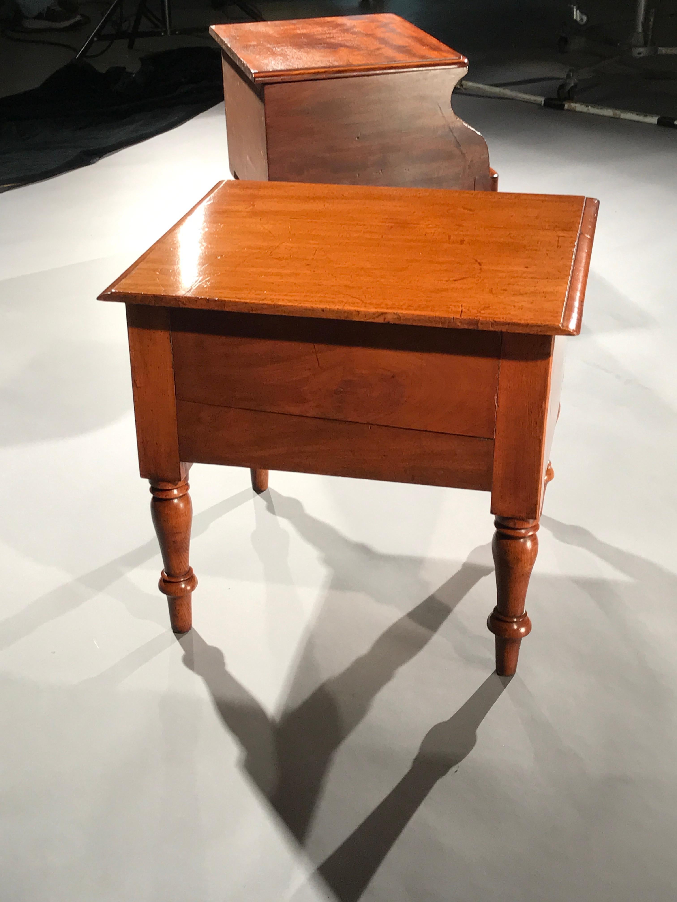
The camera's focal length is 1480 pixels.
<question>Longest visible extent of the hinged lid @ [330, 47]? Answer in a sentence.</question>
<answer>The actual length of the hinged lid @ [330, 47] is close to 0.43 m.</answer>
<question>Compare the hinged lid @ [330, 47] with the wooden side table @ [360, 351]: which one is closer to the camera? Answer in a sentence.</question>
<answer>Weighing the hinged lid @ [330, 47] against the wooden side table @ [360, 351] for camera distance, the nearer is the wooden side table.</answer>
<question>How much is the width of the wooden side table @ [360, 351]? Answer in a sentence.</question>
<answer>The real width of the wooden side table @ [360, 351] is roughly 0.51 m.</answer>
